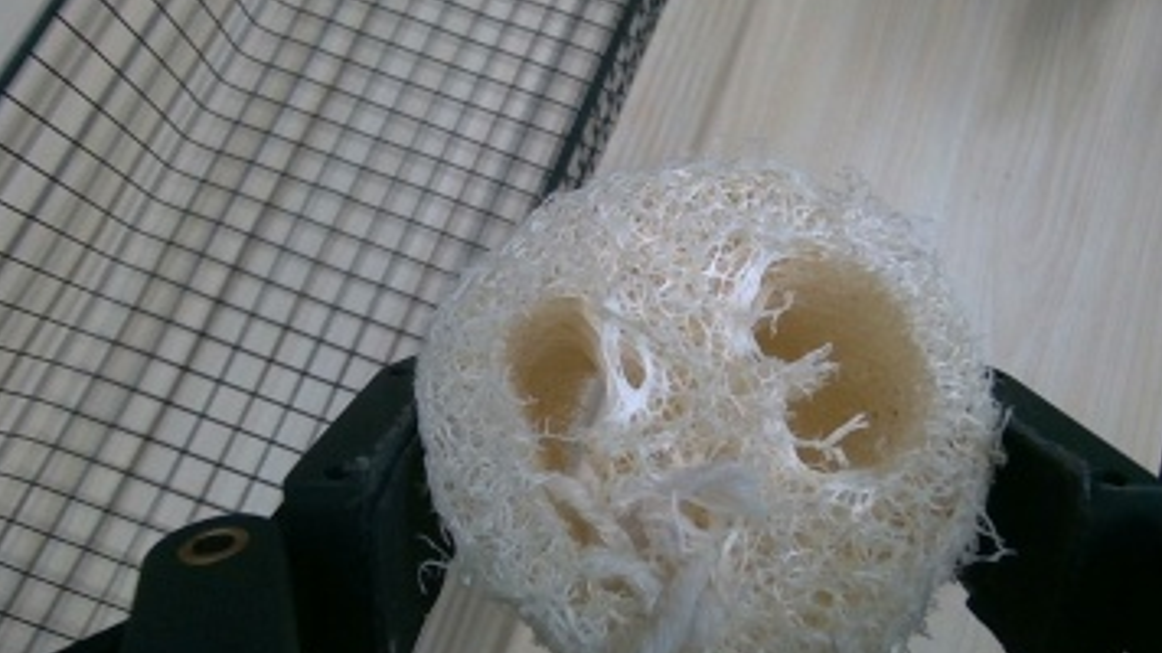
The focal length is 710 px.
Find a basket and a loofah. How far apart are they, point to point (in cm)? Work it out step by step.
Basket: pixel (266, 132), depth ≈ 26.8 cm
Loofah: pixel (706, 409), depth ≈ 6.1 cm
Difference across the image ≈ 16.9 cm
Depth difference = 26.8 - 6.1 = 20.7 cm
Distance = √(difference across the image² + depth difference²) = √(16.9² + 20.7²) = 26.7 cm
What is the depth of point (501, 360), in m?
0.062
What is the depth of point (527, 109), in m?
0.279
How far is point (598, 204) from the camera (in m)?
0.068
